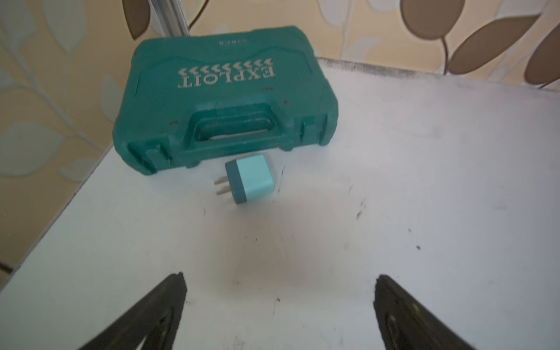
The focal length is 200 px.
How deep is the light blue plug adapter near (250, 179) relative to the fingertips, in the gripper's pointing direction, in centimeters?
11.5
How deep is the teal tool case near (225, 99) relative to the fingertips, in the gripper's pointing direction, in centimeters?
16.8
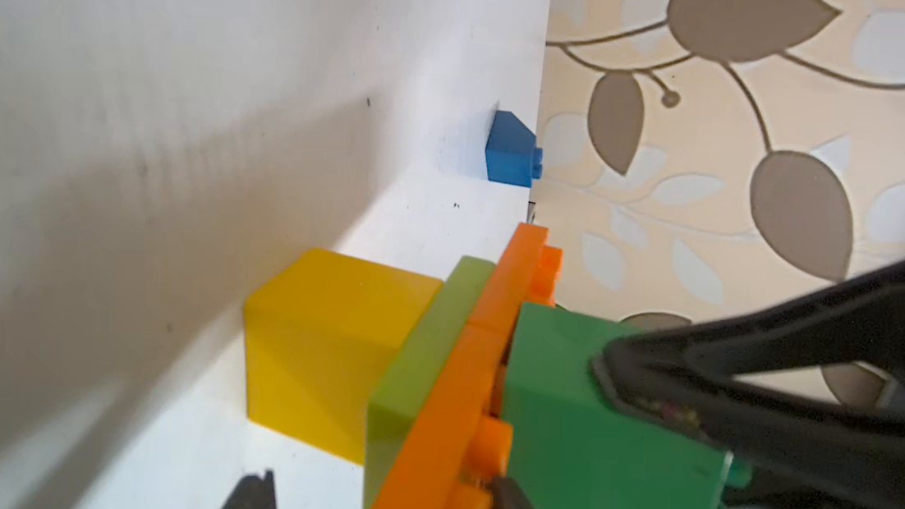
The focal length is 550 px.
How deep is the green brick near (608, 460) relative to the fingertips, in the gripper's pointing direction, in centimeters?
0.7
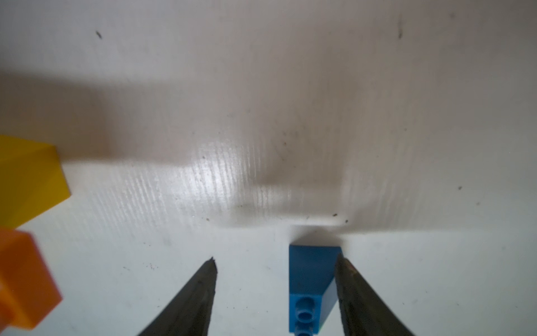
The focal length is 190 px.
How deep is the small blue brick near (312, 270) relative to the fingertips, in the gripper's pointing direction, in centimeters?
0.6
